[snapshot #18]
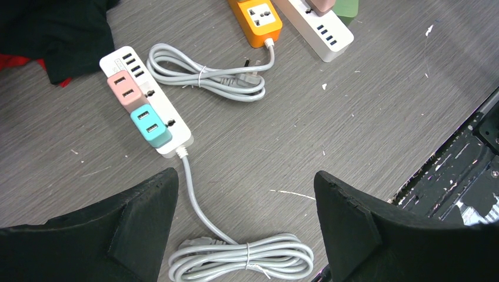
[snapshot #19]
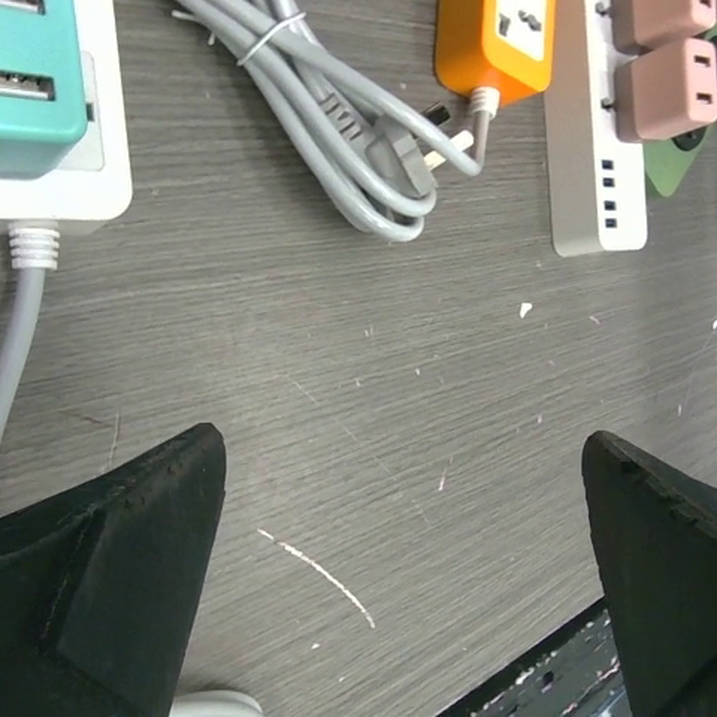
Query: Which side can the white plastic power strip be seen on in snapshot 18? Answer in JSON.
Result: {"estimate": "left"}
